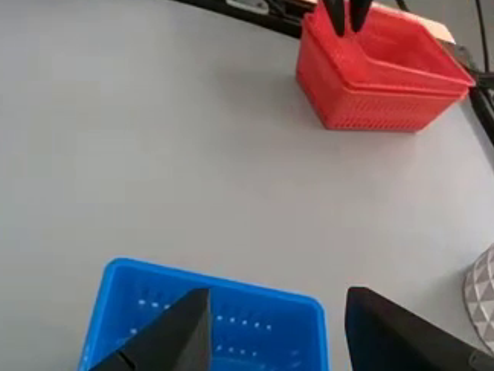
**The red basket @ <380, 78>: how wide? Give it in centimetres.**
17.1cm

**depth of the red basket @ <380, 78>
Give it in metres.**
0.448m

